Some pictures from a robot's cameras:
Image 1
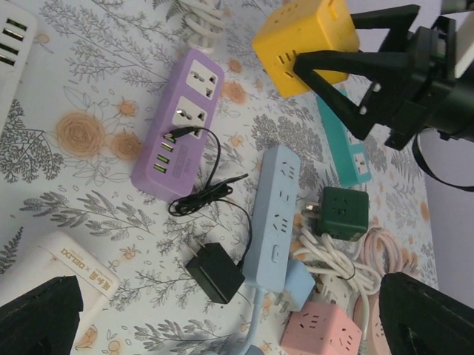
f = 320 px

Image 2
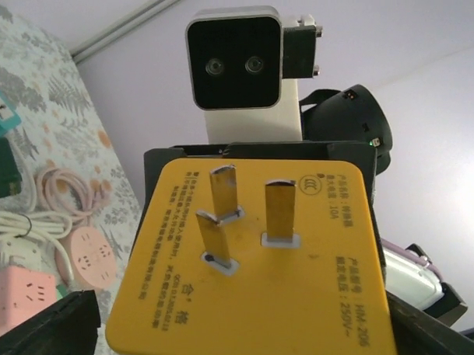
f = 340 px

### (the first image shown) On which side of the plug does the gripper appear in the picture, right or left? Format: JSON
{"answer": "left"}

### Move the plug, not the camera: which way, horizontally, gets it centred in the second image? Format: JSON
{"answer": "right"}

